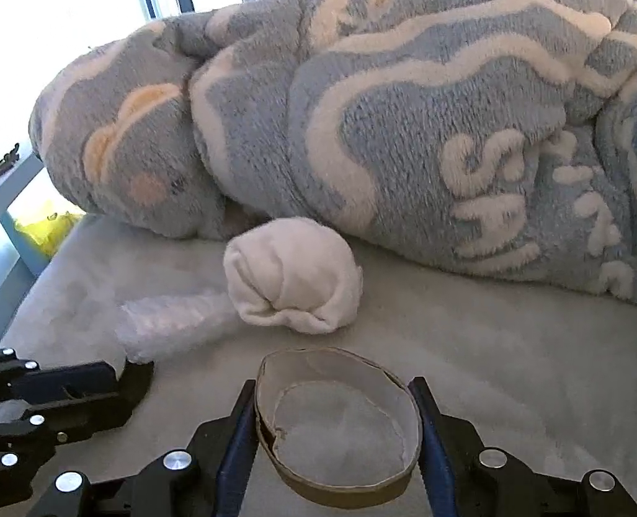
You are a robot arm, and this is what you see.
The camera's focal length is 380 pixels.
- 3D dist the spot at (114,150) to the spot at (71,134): 1.5 inches
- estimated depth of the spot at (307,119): 7.6 inches
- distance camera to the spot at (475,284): 8.1 inches
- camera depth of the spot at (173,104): 8.7 inches
